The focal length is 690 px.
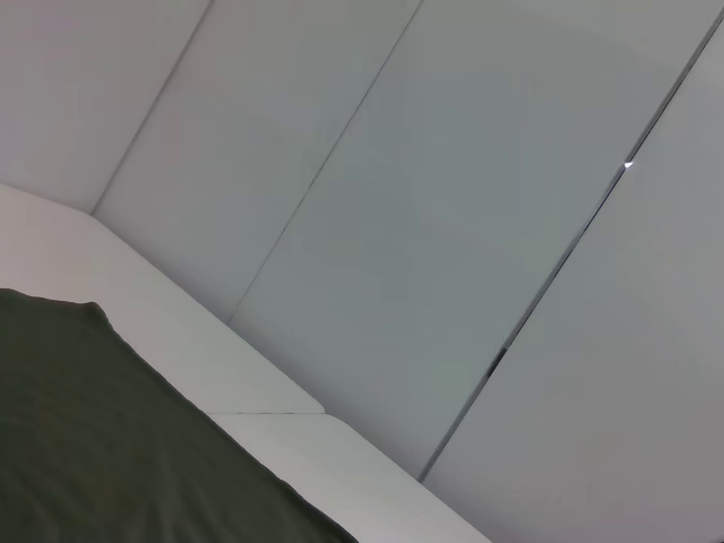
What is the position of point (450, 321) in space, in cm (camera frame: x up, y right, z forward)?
(-6.2, 13.0, 93.3)

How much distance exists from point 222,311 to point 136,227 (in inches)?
9.13

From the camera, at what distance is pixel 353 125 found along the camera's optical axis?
1.048 meters

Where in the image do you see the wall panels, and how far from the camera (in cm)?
[430,204], 97.4 cm

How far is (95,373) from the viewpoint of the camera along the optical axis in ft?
2.027

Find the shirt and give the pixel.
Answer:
(103, 442)

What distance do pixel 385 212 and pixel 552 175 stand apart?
9.36 inches

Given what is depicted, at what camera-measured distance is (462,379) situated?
35.93 inches

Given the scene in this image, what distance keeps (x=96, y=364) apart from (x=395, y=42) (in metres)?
0.666

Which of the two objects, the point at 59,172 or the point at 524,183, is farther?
the point at 59,172

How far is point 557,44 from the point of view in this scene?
94.0 centimetres

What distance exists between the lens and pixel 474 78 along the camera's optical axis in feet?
3.216

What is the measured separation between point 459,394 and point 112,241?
60.9cm

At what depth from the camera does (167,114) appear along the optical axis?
1.191 meters

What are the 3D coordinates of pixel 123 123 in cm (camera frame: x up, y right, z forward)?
(25.5, -38.6, 116.2)

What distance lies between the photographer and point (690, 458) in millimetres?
793

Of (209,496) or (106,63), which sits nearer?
(209,496)

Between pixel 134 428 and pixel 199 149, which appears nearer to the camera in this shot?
pixel 134 428

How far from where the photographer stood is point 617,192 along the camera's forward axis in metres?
0.874
